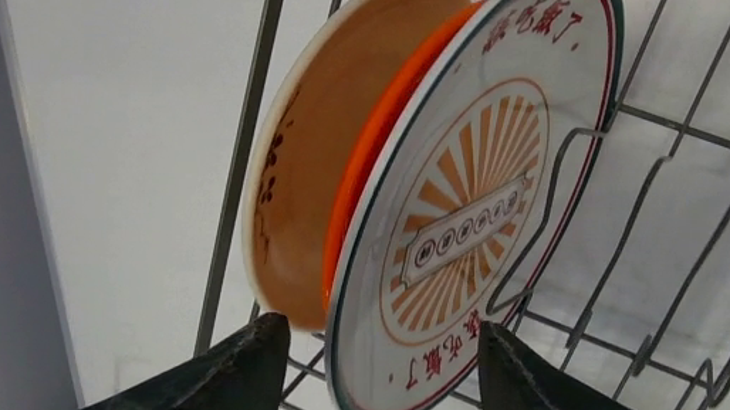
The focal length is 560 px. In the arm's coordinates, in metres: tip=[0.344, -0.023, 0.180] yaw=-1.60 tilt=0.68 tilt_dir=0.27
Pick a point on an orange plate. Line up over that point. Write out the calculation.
Orange plate: at (406, 80)
Going straight down, the gripper lands at: (421, 280)
Offset right in the image ≈ 0.002 m
Offset up in the image ≈ 0.066 m
Image right, in the arm's axes = (cos(yaw), sin(yaw)) = (cos(-1.60), sin(-1.60)) = (-0.029, -1.000)
Image up, in the arm's axes = (-sin(yaw), cos(yaw)) = (1.000, -0.029)
Move = offset right × image right + offset up × image up = 0.002 × (-0.029, -1.000) + 0.066 × (1.000, -0.029) = (0.066, -0.004) m
Goal = tip + move = (0.344, -0.023) + (0.066, -0.004) = (0.410, -0.027) m
Distance to move = √(0.066² + (-0.004)²) = 0.066 m
Lined up before the move (within 0.02 m)? 0.066 ≥ 0.02, so no
